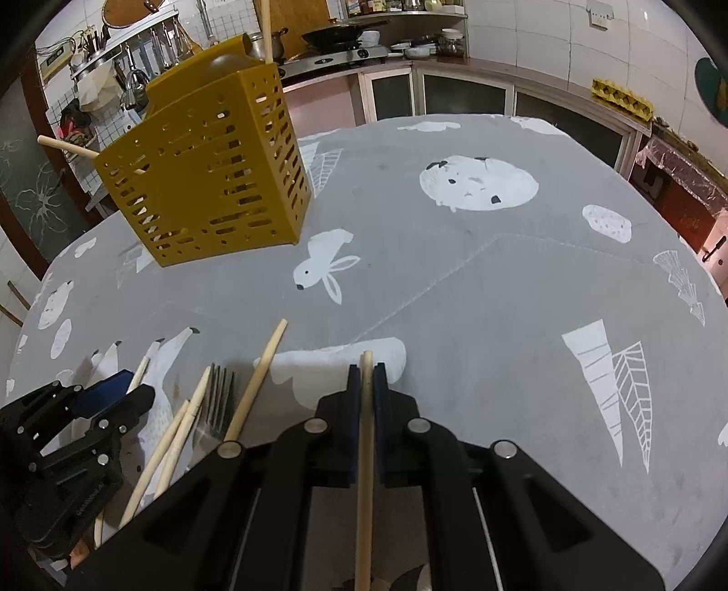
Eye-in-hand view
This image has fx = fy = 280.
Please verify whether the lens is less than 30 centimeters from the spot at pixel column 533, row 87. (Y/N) N.
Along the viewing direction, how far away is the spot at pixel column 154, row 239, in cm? 19.0 centimeters.
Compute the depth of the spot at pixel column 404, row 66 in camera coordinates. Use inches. 38.9 inches.
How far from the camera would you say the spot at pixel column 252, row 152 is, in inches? 5.7 inches.
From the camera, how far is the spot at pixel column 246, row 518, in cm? 5.4 centimeters.
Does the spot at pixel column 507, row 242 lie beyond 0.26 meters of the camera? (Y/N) N.
